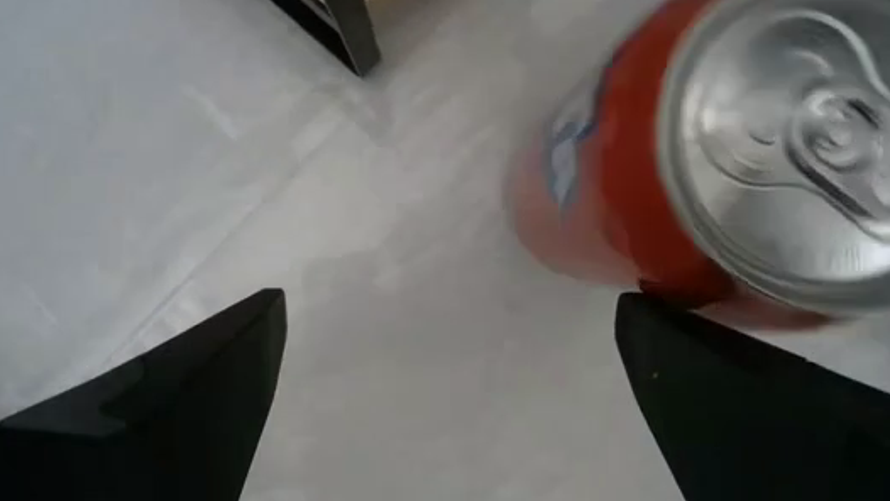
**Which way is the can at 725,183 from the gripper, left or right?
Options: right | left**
right

